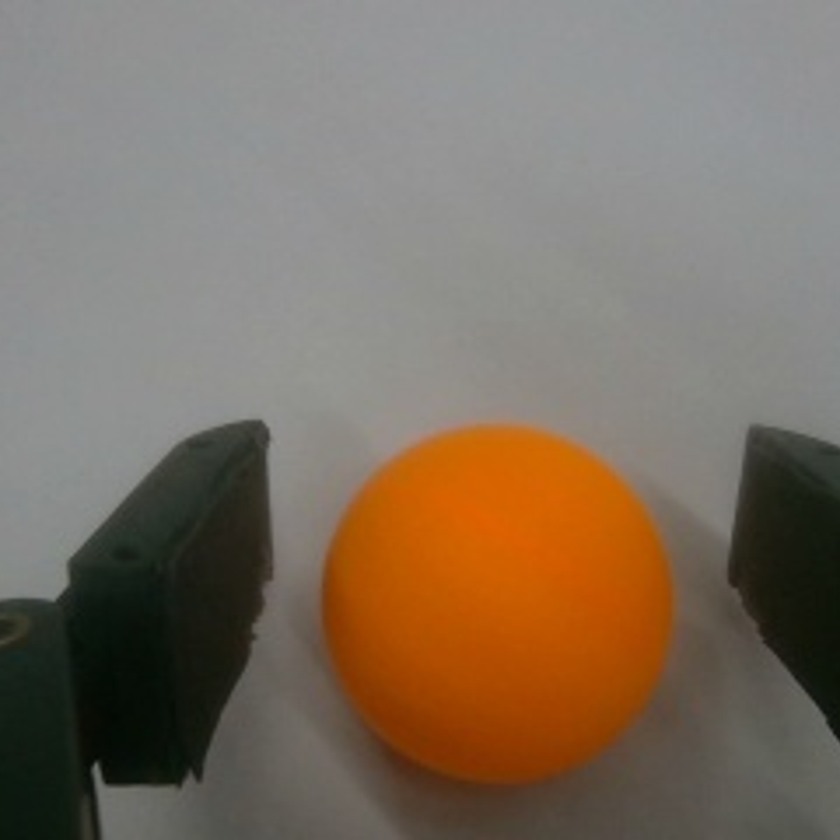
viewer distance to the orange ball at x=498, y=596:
3.1 inches
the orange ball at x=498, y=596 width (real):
1.6 inches
